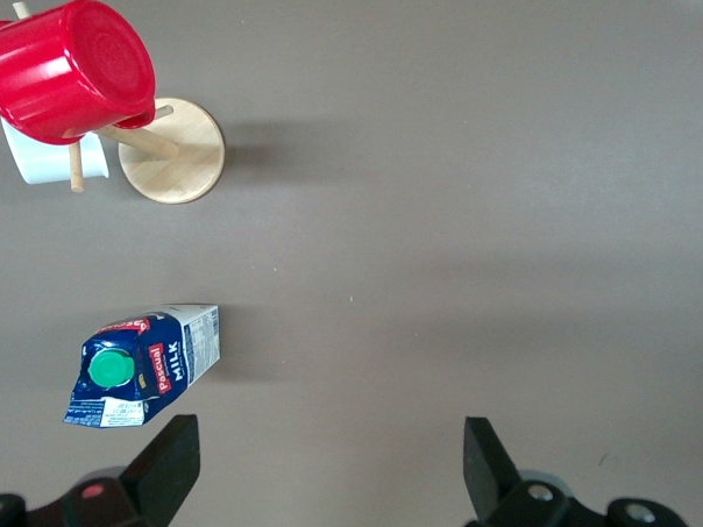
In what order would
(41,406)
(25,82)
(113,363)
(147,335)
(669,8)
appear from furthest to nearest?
(41,406) → (669,8) → (147,335) → (113,363) → (25,82)

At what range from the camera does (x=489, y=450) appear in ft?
0.41

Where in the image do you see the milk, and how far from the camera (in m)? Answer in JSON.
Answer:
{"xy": [147, 364], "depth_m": 0.408}

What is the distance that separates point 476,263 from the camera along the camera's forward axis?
56.9 centimetres

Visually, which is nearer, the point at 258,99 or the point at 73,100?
the point at 73,100

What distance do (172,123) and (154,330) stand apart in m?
0.26

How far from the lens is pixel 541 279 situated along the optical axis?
0.57 metres

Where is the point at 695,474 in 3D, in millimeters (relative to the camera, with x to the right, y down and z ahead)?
(469, 287, 595)

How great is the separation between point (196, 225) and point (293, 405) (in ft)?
0.86

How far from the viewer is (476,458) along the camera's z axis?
0.438ft

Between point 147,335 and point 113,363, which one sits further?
point 147,335

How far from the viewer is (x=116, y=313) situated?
576 mm

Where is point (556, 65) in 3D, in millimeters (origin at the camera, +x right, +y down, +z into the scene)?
(251, -241, 547)

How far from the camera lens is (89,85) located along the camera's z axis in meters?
0.26

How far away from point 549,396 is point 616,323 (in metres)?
0.13

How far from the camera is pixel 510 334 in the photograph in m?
0.58

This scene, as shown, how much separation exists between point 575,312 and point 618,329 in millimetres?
63

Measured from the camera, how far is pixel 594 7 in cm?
54.1
